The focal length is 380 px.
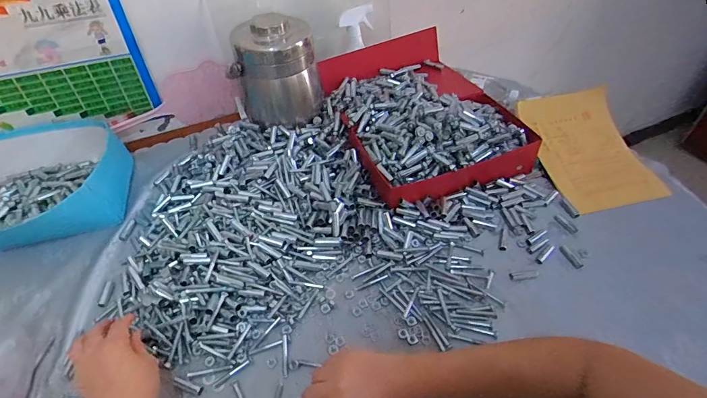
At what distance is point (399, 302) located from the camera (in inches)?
21.47

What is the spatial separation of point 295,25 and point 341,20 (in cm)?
19.4

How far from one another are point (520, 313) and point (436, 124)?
316 millimetres

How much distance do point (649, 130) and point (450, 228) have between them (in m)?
1.51

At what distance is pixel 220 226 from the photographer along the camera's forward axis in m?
0.61

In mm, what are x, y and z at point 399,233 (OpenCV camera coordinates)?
(75, 55, 624)

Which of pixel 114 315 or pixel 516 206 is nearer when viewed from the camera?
pixel 114 315

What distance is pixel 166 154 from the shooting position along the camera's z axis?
798 millimetres

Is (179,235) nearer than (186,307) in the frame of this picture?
No

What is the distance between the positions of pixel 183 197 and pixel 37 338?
0.28 metres

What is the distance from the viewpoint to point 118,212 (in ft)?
2.25

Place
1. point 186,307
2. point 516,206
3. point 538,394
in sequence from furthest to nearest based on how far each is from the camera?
point 516,206 > point 186,307 > point 538,394

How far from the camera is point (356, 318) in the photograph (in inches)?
21.11

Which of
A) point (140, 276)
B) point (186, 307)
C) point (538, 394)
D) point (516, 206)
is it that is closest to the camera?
point (538, 394)

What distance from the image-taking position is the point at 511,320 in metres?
0.53

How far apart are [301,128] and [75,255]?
17.50 inches

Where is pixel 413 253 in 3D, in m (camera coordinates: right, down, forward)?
(0.092, 0.085, 0.595)

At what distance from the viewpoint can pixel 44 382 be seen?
0.49 meters

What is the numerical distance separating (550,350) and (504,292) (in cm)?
15.5

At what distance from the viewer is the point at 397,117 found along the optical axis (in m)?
0.70

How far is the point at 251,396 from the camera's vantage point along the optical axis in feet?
1.54

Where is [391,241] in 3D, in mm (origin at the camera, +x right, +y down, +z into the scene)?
(61, 69, 617)

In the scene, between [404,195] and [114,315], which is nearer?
[114,315]
